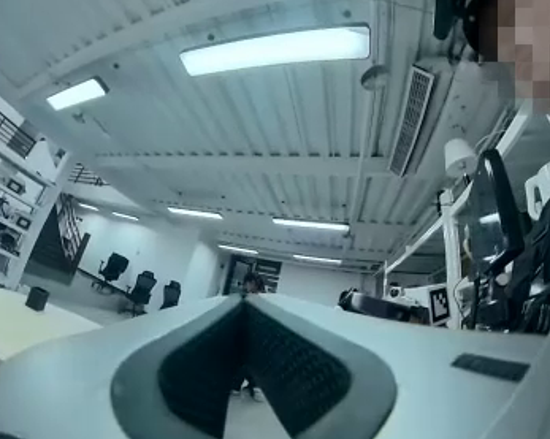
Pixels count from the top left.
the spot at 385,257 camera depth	5.09 m
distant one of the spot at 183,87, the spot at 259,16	The spot at 183,87
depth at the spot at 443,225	1.42 m
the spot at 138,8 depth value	1.18 m
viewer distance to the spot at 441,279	2.80 m
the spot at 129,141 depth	3.13 m
